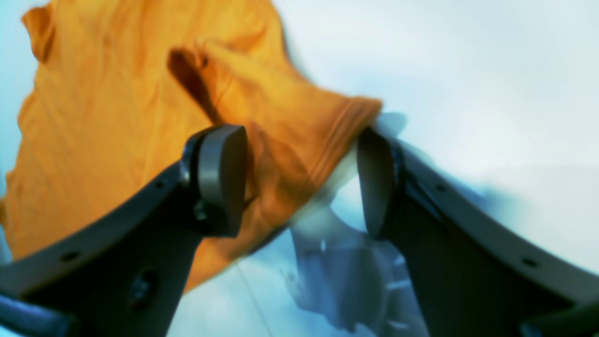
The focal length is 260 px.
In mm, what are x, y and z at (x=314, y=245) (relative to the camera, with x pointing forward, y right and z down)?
(131, 7, 39)

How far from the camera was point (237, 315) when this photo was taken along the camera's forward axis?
6.36 inches

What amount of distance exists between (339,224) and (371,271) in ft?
0.083

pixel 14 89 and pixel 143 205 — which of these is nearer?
pixel 143 205

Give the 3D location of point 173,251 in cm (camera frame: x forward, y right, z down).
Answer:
(7.6, -3.8, 2.5)

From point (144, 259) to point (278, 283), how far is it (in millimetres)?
93

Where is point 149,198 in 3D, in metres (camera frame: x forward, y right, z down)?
(0.074, -0.043, 0.009)

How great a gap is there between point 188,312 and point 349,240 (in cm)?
14.2

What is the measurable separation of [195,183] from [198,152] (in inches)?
0.42

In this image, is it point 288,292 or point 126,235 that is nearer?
point 126,235

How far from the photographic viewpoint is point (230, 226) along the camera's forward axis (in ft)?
0.296

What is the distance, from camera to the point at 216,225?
0.294 feet

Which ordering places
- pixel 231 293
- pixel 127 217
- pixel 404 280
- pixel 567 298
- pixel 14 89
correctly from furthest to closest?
pixel 14 89
pixel 231 293
pixel 404 280
pixel 127 217
pixel 567 298

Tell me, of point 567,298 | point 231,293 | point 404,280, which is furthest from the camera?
point 231,293

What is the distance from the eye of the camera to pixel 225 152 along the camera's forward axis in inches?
3.47

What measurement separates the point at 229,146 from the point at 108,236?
0.045m

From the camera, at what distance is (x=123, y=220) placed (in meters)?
0.064

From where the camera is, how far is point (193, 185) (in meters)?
0.083

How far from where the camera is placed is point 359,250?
12.1cm

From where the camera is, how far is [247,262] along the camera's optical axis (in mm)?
152

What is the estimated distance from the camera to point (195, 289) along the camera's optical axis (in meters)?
0.179

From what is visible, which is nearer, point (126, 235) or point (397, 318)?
point (126, 235)

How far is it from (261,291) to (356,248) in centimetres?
6.6
